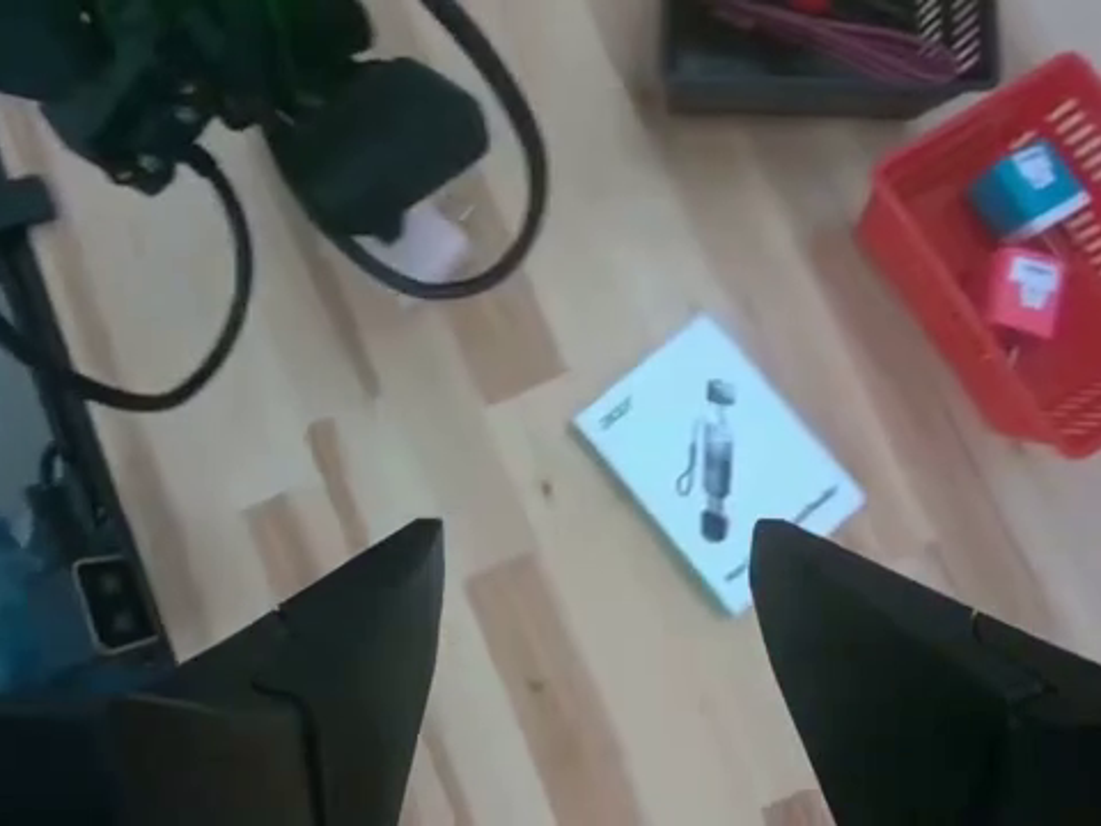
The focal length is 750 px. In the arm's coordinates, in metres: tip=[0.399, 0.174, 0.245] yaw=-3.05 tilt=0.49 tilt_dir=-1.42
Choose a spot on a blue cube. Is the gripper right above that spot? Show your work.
Blue cube: pixel (1026, 177)
Spot straight below the gripper: (569, 520)
Offset right in the picture ≈ 0.217 m
Offset up in the picture ≈ 0.163 m
Picture right, in the arm's axes = (cos(yaw), sin(yaw)) = (cos(-3.05), sin(-3.05)) = (-0.996, -0.091)
Picture up, in the arm's axes = (-sin(yaw), cos(yaw)) = (0.091, -0.996)
Move = offset right · picture right + offset up · picture up = 0.217 · (-0.996, -0.091) + 0.163 · (0.091, -0.996) = (-0.201, -0.182) m
New position = tip + move = (0.399, 0.174) + (-0.201, -0.182) = (0.198, -0.008) m
Length of the move = √((-0.201)² + (-0.182)²) = 0.271 m
Lined up (within 0.02 m)? 0.271 ≥ 0.02, so no
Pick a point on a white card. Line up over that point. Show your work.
White card: pixel (716, 462)
Spot straight below the gripper: (569, 520)
Offset right in the picture ≈ 0.070 m
Offset up in the picture ≈ 0.029 m
Picture right, in the arm's axes = (cos(yaw), sin(yaw)) = (cos(-3.05), sin(-3.05)) = (-0.996, -0.091)
Picture up, in the arm's axes = (-sin(yaw), cos(yaw)) = (0.091, -0.996)
Move = offset right · picture right + offset up · picture up = 0.070 · (-0.996, -0.091) + 0.029 · (0.091, -0.996) = (-0.067, -0.035) m
New position = tip + move = (0.399, 0.174) + (-0.067, -0.035) = (0.332, 0.139) m
Length of the move = √((-0.067)² + (-0.035)²) = 0.076 m
Lined up already (within 0.02 m)? 0.076 ≥ 0.02, so no
